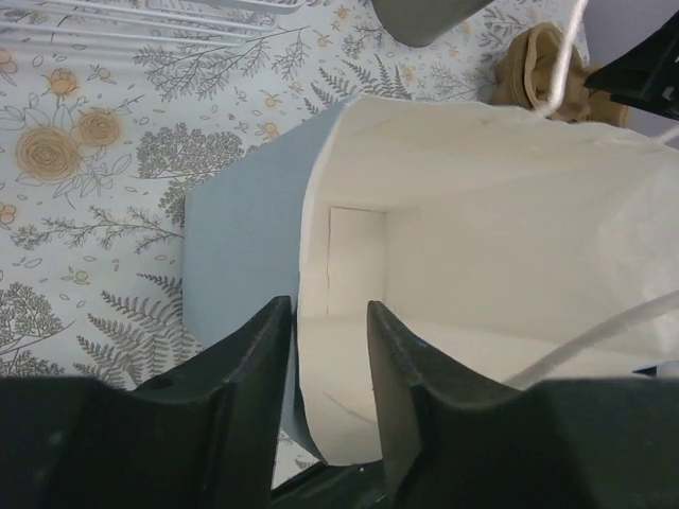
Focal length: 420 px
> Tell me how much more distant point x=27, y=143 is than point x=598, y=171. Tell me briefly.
Around 6.0 cm deeper.
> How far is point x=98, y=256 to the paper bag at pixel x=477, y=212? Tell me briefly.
Best guess: 29.3 cm.
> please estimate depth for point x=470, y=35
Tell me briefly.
50.9 cm from the camera.
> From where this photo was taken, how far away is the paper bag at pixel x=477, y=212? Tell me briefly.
31.0 cm.
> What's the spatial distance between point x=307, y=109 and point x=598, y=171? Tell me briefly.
26.1 cm or so.
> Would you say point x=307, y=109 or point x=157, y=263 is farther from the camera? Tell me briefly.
Point x=307, y=109 is further away.
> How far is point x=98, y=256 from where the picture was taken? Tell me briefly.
It's roughly 32.1 cm from the lens.
